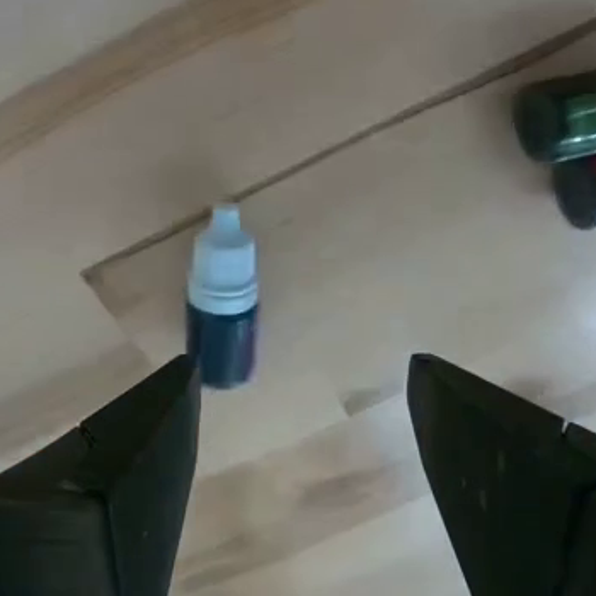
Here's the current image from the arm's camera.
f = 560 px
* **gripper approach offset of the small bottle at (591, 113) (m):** 0.039
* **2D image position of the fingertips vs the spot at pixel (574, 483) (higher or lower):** higher
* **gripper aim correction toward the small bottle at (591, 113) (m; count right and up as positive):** 0.065, 0.049
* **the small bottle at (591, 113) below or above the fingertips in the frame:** above
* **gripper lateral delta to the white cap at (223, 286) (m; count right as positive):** -0.020
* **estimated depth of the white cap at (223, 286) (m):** 0.136
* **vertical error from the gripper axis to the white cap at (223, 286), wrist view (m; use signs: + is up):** 0.009
